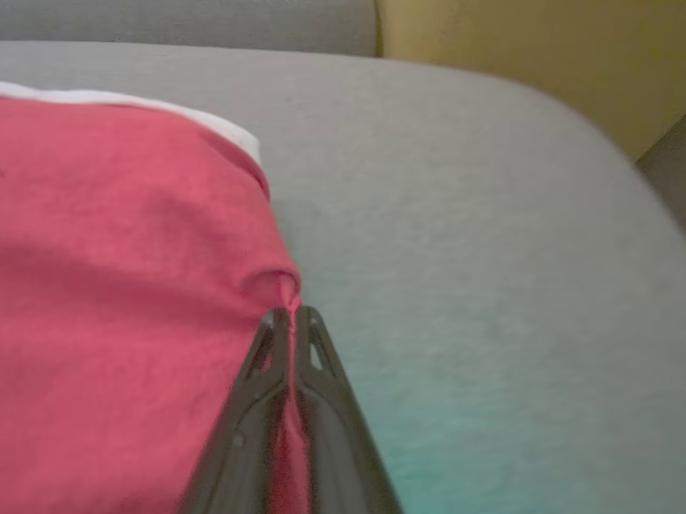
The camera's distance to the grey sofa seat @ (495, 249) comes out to 21.7 cm.
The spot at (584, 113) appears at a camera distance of 40.6 cm.
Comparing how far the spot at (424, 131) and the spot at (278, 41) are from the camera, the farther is the spot at (278, 41).
